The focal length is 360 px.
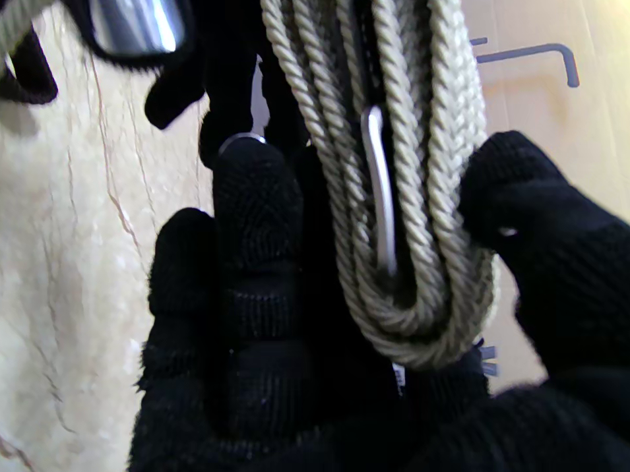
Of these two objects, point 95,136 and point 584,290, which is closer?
point 584,290

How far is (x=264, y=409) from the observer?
75 millimetres

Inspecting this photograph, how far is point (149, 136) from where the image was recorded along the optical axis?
0.391 m

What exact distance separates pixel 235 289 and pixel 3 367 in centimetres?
25.7

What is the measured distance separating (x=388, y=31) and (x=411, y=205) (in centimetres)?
3.8

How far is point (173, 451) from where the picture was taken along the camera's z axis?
7.5cm

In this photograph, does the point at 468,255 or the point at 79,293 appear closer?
the point at 468,255

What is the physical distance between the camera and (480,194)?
7.6 centimetres

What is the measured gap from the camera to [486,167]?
0.076 metres

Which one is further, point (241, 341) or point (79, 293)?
point (79, 293)

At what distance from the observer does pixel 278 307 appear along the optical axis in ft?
0.266

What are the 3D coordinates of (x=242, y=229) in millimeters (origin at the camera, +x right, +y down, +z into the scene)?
(-15, -1, 78)

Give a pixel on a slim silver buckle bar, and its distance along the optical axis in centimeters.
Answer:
(378, 190), 8.5 centimeters

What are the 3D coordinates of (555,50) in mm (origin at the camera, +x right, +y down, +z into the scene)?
(278, -215, 391)

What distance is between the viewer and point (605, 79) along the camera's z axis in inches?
14.29

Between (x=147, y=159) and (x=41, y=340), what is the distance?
7.55 inches

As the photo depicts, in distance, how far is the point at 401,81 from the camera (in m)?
0.079

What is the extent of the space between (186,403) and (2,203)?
0.249m
